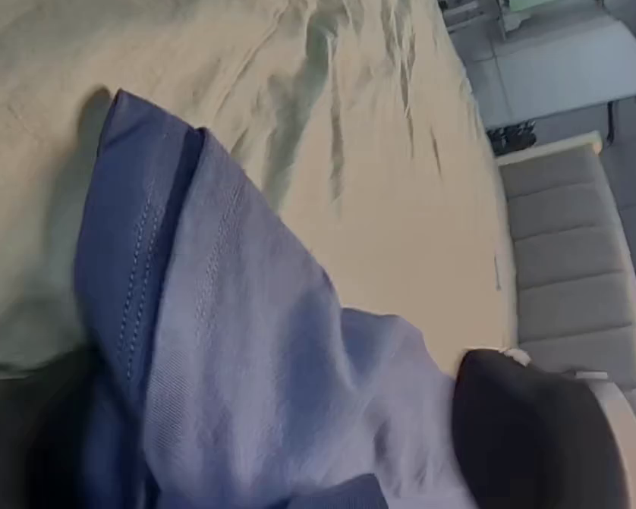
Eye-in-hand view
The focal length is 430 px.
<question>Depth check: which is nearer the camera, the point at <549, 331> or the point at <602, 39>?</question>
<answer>The point at <549, 331> is nearer.</answer>
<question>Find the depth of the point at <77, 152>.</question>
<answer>About 0.4 ft from the camera.</answer>
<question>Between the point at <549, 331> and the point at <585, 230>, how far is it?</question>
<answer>I get 1.0 ft.</answer>
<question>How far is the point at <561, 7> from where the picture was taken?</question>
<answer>Roughly 11.1 ft.</answer>
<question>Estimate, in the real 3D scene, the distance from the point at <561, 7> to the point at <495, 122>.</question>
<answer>~6.3 ft</answer>
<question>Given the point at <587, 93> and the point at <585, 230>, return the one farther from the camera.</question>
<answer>The more distant is the point at <587, 93>.</answer>
